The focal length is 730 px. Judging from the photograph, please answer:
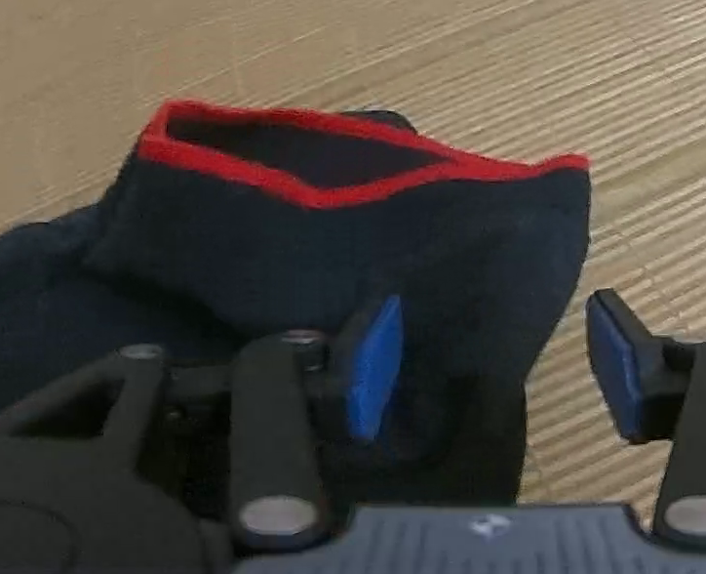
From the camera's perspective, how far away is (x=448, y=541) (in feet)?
0.211

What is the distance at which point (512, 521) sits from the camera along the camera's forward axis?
0.066 m

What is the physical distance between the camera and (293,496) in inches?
2.88

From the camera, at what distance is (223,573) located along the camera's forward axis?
6.3 centimetres

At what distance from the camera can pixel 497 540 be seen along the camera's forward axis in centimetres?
6.3

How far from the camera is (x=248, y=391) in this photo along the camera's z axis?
96mm

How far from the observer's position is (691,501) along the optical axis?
0.213 ft

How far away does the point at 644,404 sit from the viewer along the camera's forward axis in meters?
0.102
